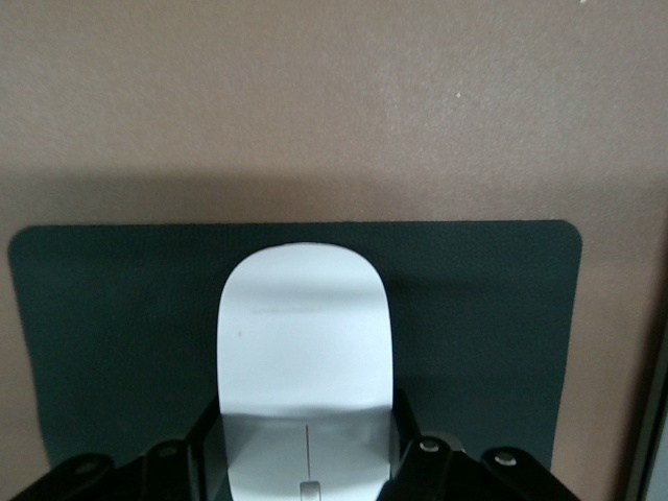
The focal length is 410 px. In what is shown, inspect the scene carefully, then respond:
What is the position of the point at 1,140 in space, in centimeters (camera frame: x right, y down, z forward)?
(-10.9, -3.7, 13.0)

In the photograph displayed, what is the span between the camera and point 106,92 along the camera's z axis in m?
0.129

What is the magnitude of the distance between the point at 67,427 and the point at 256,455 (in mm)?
80

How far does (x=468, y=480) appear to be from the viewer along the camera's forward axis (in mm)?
105

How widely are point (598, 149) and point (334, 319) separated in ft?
0.365

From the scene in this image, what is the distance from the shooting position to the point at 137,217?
139 millimetres

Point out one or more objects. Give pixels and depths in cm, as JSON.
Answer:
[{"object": "mouse", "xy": [303, 334], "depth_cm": 13.6}]

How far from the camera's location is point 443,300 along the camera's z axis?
15.4 cm

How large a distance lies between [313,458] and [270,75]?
0.429 feet

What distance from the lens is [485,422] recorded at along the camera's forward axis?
0.169m

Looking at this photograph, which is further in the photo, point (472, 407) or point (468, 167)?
point (472, 407)

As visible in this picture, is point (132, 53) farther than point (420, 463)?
Yes

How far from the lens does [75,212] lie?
13.7 centimetres

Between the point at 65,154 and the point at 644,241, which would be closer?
the point at 65,154

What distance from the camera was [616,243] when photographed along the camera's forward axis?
0.499 ft

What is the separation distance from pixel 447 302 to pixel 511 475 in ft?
0.218

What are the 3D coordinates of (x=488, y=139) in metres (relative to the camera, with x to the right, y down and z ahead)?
(0.053, -0.040, 0.140)

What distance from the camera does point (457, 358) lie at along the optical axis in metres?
0.160
